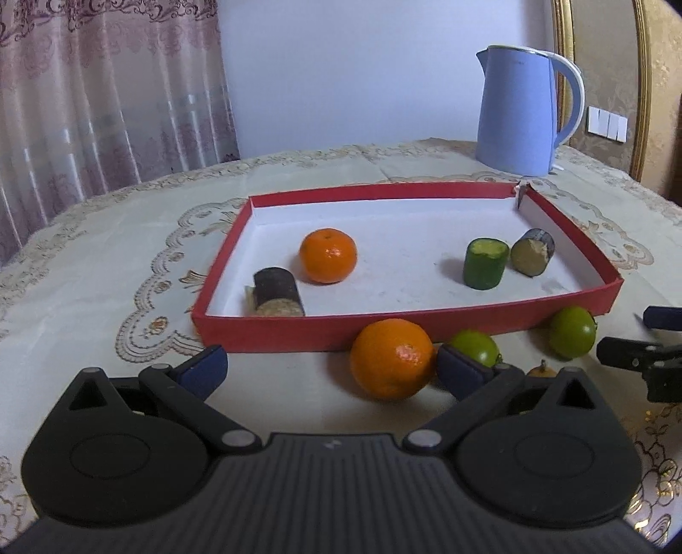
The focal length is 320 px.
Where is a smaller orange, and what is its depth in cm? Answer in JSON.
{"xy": [327, 252], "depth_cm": 22.6}
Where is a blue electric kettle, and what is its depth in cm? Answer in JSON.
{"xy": [519, 137], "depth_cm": 43.0}
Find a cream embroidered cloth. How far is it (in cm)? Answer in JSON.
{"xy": [102, 289], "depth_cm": 26.0}
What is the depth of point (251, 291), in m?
0.201
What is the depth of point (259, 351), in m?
0.189
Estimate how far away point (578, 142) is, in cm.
73.8
